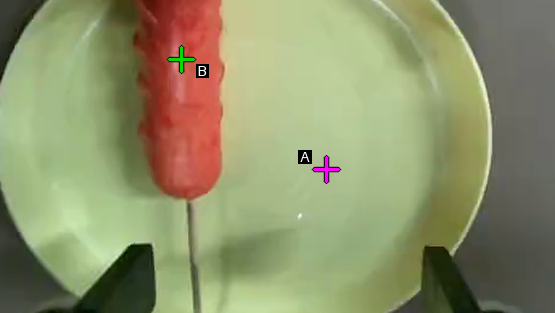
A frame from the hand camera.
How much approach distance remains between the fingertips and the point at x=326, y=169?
0.043 meters
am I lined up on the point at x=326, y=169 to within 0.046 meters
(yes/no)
yes
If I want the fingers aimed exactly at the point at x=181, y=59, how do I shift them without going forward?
left by 0.031 meters; up by 0.065 meters
